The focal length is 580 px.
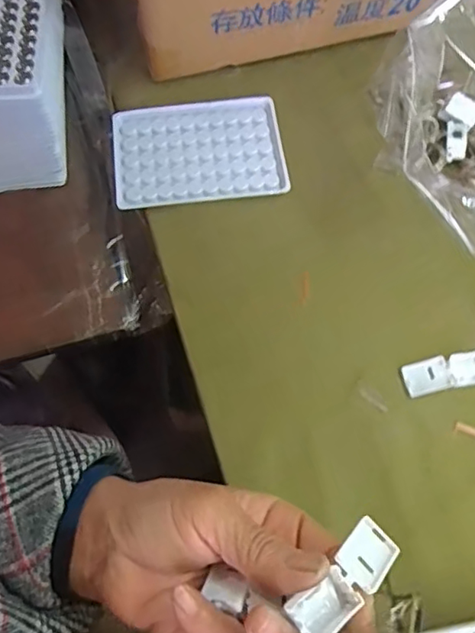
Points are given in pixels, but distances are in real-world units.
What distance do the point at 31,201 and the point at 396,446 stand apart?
0.347m

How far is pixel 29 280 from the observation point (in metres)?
0.451

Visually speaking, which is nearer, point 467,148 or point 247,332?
point 247,332

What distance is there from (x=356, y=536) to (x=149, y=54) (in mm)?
378

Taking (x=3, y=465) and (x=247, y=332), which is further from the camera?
(x=247, y=332)

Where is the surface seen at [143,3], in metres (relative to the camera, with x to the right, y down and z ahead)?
(-0.069, -0.228, 0.410)

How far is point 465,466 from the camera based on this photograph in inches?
14.44

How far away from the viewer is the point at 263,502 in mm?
292

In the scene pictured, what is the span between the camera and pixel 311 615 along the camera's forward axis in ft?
0.788

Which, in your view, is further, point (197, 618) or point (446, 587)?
point (446, 587)

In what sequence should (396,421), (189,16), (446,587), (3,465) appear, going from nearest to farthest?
(3,465), (446,587), (396,421), (189,16)

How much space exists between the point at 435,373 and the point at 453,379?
1.2cm

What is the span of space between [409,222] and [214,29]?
209mm

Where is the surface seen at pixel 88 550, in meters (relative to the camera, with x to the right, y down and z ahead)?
(-0.073, 0.114, 0.285)

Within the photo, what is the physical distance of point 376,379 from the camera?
15.23 inches

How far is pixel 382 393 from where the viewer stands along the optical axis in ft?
1.260

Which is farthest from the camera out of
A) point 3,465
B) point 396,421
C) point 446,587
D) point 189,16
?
point 189,16

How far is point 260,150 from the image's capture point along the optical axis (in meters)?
0.450

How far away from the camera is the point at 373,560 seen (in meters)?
0.251

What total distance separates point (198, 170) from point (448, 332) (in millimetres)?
214

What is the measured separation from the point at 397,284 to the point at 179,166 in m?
0.184

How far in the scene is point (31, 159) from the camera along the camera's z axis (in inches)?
17.61

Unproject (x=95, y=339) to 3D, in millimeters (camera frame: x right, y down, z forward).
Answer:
(-110, 17, 442)
